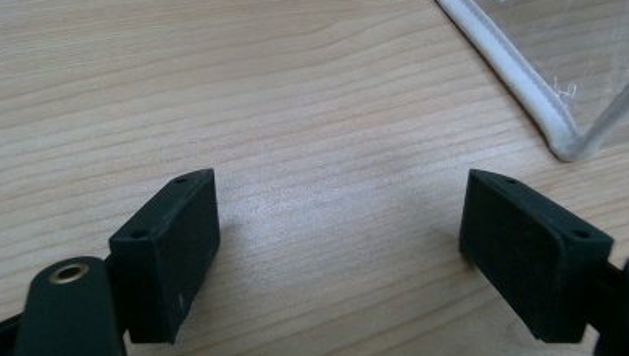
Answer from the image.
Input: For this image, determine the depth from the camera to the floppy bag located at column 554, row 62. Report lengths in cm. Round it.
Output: 19 cm.
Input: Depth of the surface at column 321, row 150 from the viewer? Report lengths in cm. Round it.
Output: 16 cm.
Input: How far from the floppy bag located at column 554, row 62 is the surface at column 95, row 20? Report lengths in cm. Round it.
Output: 25 cm.
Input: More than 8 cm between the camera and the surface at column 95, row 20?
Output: Yes.
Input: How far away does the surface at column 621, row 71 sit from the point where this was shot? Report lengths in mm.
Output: 190 mm.
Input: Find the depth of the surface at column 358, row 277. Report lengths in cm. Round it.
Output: 13 cm.
